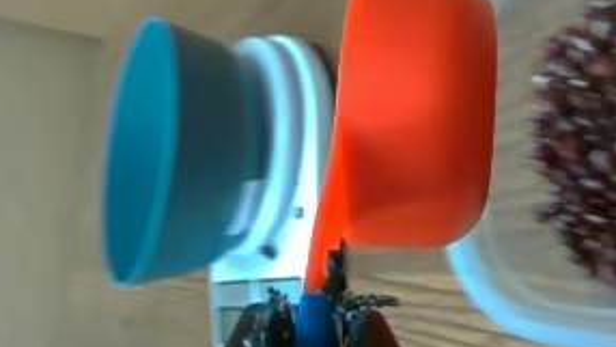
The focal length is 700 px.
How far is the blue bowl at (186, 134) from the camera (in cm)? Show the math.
Actual size ≈ 13.9 cm
Edge pixels: (173, 275), (198, 35)
Size in pixels = √((198 − 173)² + (275 − 35)²) = 241 px
Distance = focal length × actual size / size in pixels = 700 × 13.9 / 241 = 40.4 cm
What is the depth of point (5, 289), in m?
1.08
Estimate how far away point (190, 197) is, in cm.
37.5
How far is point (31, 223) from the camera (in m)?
1.11
